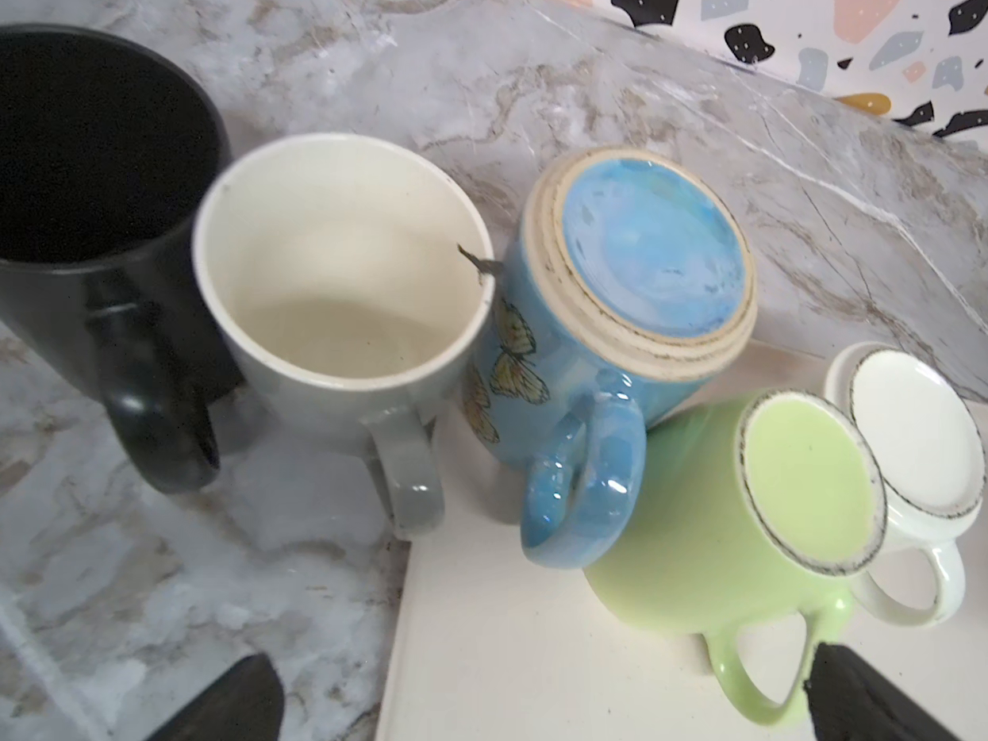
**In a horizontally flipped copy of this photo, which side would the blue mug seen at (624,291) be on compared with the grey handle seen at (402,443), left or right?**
Left.

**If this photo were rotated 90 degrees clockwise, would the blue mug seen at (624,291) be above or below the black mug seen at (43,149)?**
Below.

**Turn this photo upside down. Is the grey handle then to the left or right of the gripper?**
Right.

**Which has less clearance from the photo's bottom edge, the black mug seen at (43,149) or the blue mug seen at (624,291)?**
The blue mug.

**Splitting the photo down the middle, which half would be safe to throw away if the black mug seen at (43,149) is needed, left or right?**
Right.

